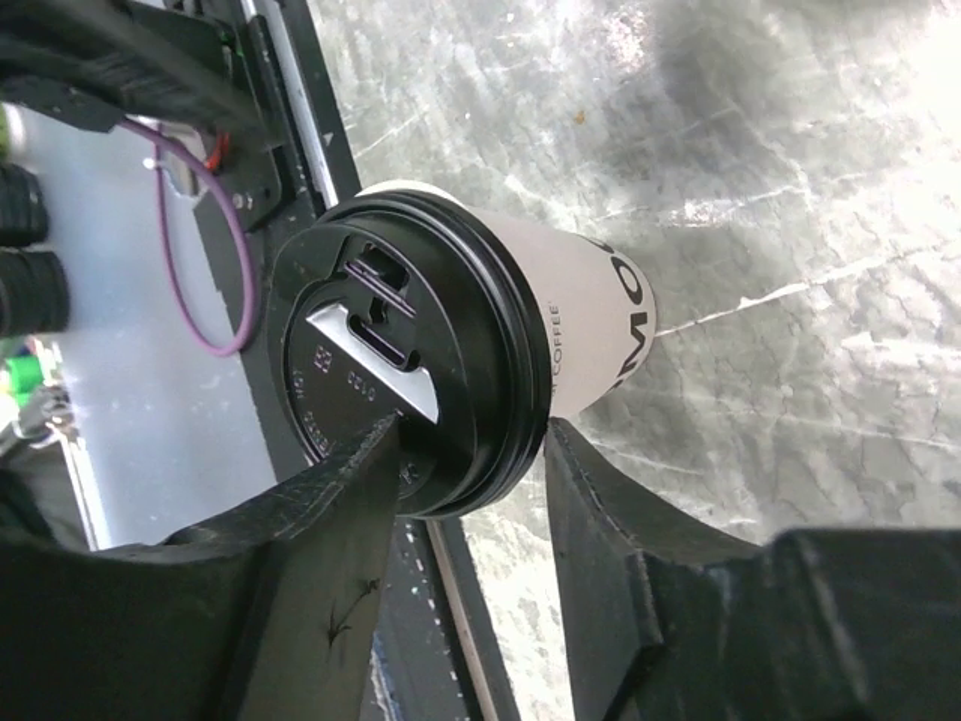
Q: Report the distance the black lid at 406,314 lies ahead of the fingertips along the gripper's heading. In millimeters, please. Digits only.
A: 15
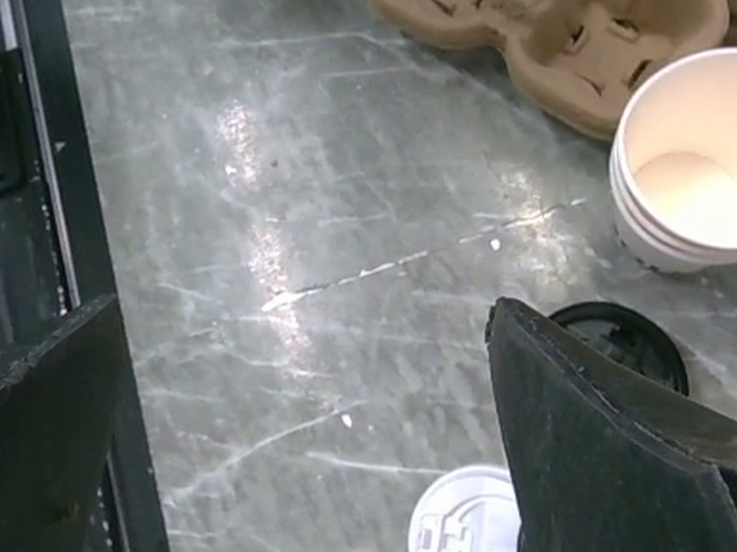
Q: Report the distance the white lid lies ahead of the fingertips along the gripper's heading. In millimeters, please. Digits only.
A: 55
